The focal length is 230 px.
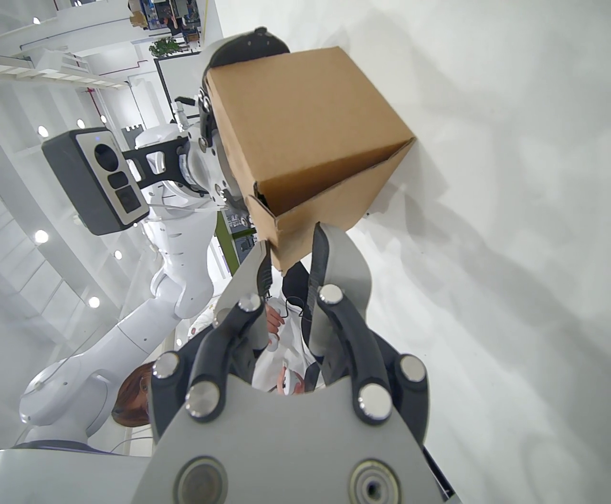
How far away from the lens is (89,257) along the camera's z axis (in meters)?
4.33

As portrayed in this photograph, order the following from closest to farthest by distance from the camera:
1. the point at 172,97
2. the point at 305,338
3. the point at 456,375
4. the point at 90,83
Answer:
the point at 456,375
the point at 305,338
the point at 172,97
the point at 90,83

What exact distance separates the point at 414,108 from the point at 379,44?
0.04 meters

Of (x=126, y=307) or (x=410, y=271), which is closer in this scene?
(x=410, y=271)

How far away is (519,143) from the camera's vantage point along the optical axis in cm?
6.7

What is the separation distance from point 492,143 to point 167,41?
19.888 ft

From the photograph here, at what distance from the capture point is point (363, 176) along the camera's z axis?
0.11m

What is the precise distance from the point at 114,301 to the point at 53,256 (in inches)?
57.60

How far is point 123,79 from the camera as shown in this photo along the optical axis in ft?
16.73

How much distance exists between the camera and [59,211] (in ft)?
12.79

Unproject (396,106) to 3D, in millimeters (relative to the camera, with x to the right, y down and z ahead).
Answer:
(49, -66, 110)

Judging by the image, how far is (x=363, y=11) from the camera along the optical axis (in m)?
0.11

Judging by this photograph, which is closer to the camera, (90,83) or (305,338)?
(305,338)

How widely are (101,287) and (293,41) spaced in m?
5.91

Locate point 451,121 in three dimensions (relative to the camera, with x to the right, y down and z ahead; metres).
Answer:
(0.061, -0.046, 0.086)

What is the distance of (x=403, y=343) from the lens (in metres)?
0.18

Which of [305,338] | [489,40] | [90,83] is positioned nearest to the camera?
[489,40]

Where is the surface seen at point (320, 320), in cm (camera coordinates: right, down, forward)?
(0.8, 3.0, 8.3)

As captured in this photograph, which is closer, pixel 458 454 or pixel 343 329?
pixel 343 329

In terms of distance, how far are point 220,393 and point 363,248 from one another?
0.16m

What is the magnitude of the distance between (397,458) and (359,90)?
14.5 centimetres

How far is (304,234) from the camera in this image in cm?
12.2

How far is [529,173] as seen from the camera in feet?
0.22
